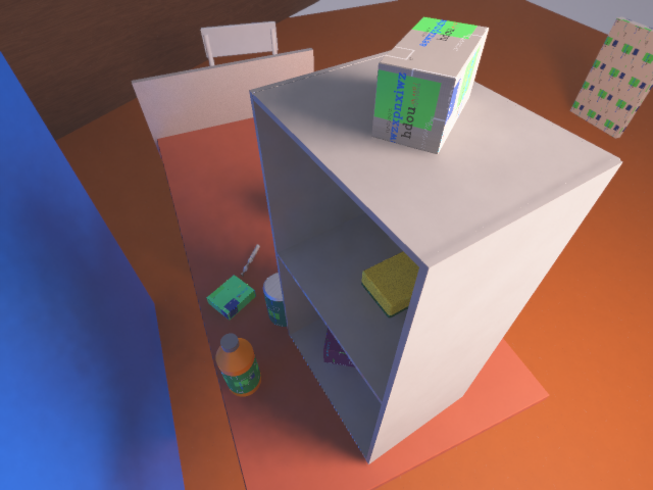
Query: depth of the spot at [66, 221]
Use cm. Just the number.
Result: 112.5
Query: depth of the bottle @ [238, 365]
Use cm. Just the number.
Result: 67.7
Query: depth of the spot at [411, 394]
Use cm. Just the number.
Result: 49.9
